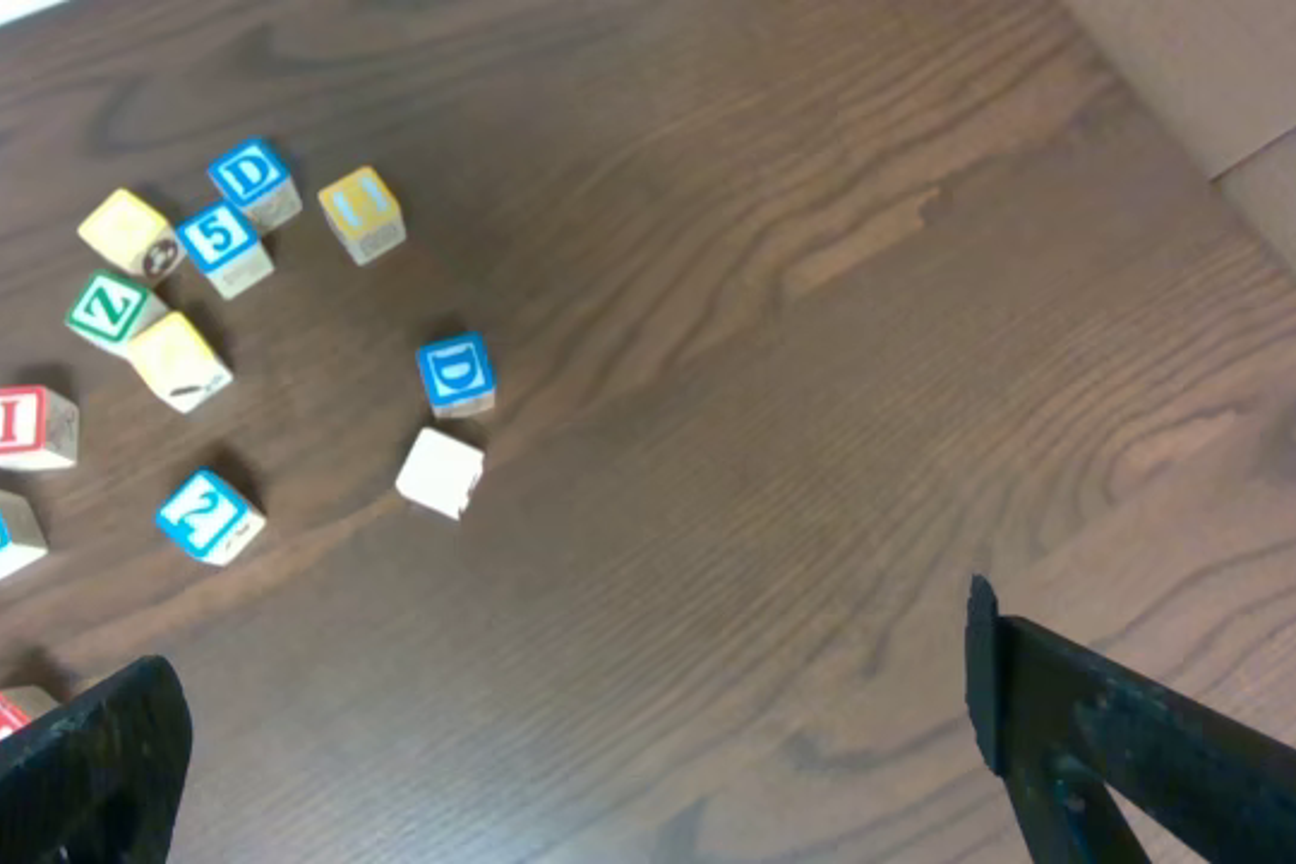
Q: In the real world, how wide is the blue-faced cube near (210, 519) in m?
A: 0.039
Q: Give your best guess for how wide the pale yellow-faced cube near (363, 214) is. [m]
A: 0.033
